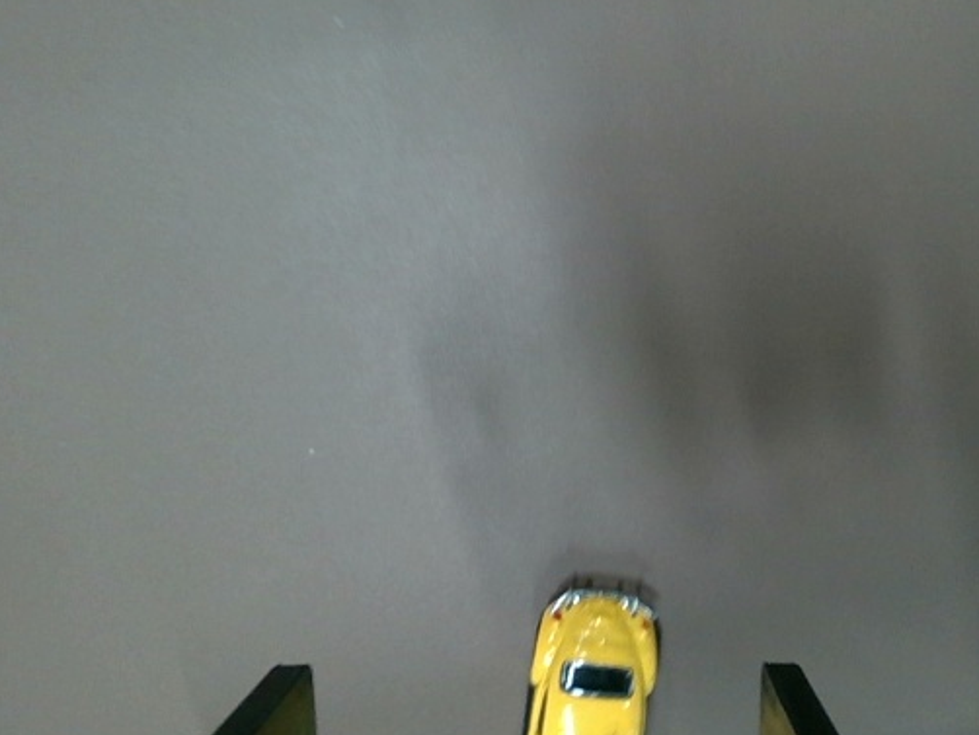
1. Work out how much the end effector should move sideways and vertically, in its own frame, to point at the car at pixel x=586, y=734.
right 0.4 inches and down 2.6 inches
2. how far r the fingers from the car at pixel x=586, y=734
4.6 inches
